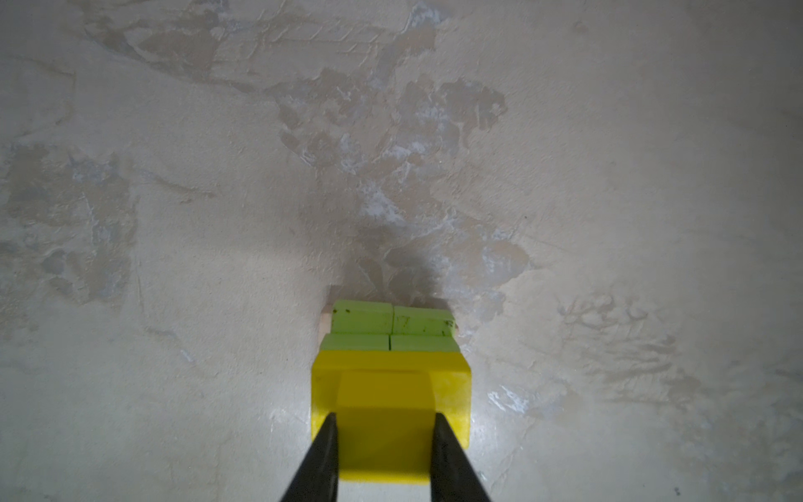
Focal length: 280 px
the yellow cube located at (384,444) offset from fingertips = 0.0 inches to the right / 0.2 inches down / 0.4 inches back
the long yellow bar located at (391,363) offset from the gripper tips along pointing direction = 0.6 inches
the lime-green blocks located at (391,331) forward distance from tips along the approach axis = 1.6 inches
